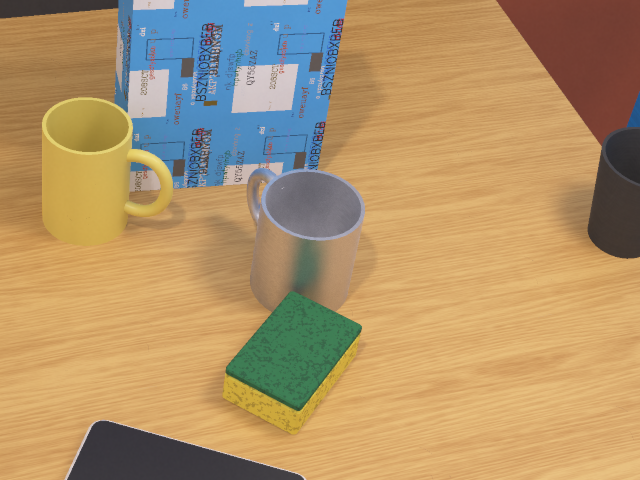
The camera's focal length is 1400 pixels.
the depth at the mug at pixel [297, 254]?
Its depth is about 102.7 centimetres.

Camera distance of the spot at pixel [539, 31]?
Close to 288.8 centimetres.

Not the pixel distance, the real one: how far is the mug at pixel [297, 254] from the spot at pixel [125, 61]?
About 20.8 centimetres apart.

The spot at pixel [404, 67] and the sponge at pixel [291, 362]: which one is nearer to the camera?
Should be the sponge at pixel [291, 362].

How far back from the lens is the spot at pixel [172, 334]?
About 104.6 centimetres.

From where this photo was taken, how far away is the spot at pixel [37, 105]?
Roughly 121.5 centimetres from the viewpoint.

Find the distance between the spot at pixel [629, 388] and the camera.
Somewhere near 106.9 centimetres.

